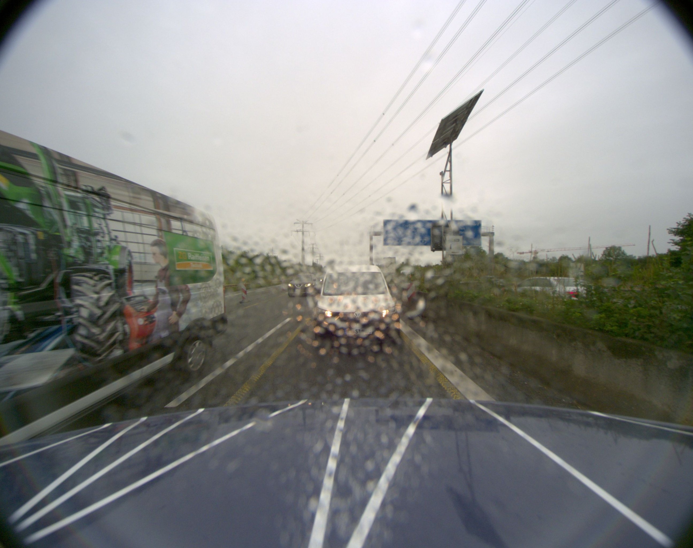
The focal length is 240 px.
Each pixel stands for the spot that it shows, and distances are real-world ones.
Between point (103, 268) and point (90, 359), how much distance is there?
2.77 feet

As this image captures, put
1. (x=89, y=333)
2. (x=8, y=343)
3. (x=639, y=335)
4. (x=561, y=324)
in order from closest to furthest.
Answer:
(x=8, y=343)
(x=89, y=333)
(x=639, y=335)
(x=561, y=324)

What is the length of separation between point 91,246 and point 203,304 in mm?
1784

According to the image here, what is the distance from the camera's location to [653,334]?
7.27ft

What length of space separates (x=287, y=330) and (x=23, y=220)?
6.06 m

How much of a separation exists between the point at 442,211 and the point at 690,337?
802cm

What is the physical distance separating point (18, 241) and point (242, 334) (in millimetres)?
5771

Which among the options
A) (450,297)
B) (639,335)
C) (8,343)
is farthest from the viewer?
(450,297)

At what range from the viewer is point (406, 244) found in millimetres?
39747

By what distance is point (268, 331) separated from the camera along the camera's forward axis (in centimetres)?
737

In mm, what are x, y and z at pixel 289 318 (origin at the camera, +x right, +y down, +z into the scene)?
(-2262, 1625, 9427)

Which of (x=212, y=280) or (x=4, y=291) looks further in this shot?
(x=212, y=280)

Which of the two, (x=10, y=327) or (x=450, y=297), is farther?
(x=450, y=297)

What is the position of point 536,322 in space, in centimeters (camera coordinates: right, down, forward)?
(309, 74, 399)

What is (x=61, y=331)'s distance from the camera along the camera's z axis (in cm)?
196

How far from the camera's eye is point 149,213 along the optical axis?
303 cm

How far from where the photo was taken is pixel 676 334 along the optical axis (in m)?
2.03

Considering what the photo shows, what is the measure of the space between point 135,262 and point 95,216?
1.85ft

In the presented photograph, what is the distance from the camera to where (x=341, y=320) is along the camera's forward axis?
181 inches

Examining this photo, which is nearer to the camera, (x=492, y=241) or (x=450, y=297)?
(x=450, y=297)

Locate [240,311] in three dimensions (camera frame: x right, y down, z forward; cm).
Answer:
(-517, 167, 1171)

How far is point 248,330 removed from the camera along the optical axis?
749 centimetres

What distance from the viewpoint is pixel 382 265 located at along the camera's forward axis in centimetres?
2490
